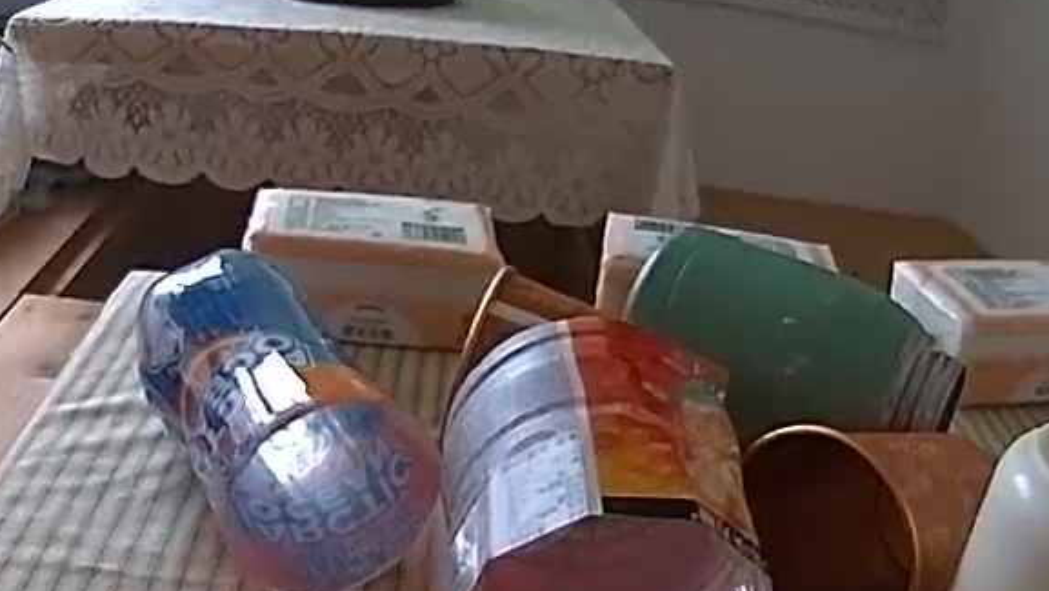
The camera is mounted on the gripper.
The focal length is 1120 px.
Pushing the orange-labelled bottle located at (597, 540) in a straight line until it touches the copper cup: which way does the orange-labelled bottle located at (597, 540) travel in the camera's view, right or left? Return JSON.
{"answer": "right"}
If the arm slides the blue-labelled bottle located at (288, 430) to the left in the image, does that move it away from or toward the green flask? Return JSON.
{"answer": "away from"}
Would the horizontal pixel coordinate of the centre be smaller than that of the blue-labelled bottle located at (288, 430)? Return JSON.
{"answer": "no"}
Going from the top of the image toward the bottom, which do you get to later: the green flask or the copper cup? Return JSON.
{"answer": "the copper cup"}
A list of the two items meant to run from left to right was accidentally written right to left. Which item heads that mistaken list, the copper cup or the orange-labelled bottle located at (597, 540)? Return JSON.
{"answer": "the copper cup"}
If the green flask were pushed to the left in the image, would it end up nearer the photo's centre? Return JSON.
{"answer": "yes"}
